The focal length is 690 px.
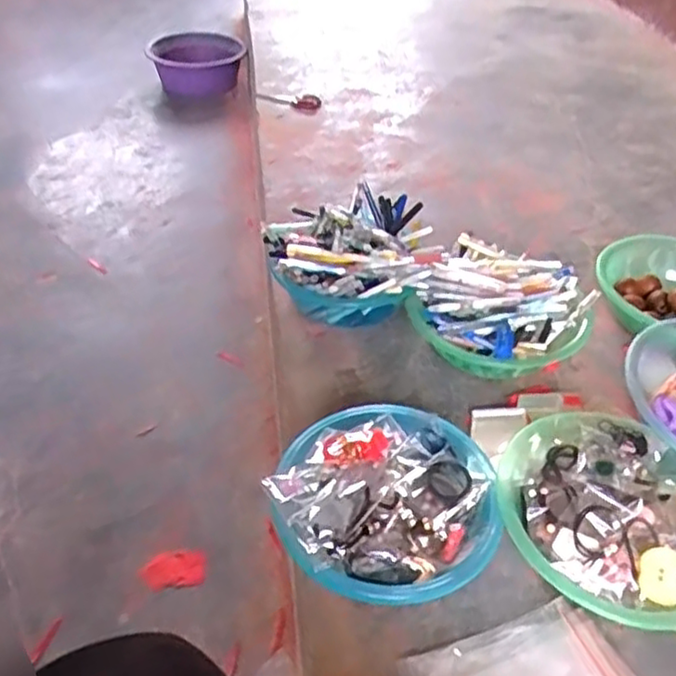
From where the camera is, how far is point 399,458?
0.707m

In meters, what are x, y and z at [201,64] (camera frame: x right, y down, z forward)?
(-0.363, -0.725, 1.828)

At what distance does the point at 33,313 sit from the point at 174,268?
0.869 feet

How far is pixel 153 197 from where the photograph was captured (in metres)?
1.484

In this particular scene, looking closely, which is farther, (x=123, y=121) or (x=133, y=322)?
(x=123, y=121)

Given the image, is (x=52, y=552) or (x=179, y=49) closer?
(x=52, y=552)

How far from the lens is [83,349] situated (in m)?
1.161

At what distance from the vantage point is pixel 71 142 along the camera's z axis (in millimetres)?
1664

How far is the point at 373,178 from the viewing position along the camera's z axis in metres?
1.282

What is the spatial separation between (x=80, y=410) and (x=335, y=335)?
41.5 cm

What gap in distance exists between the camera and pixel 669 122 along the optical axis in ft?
4.796

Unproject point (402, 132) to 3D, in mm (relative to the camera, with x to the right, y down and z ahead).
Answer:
(132, -419, 1406)

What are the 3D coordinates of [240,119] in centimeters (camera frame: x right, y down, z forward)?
(-27.1, -60.4, 190.5)

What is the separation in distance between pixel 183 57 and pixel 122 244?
66.6 centimetres

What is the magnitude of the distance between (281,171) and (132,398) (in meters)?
0.477

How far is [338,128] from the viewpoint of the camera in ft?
4.715

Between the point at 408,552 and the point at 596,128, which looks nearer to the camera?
the point at 408,552

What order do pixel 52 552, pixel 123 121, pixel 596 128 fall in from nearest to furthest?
1. pixel 52 552
2. pixel 596 128
3. pixel 123 121

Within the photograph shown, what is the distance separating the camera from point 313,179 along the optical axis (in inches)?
48.86

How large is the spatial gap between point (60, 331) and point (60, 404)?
0.548ft

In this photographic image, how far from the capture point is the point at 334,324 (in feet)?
3.205

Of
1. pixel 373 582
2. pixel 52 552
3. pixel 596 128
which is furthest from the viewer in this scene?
pixel 596 128

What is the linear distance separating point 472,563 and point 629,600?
0.145 metres
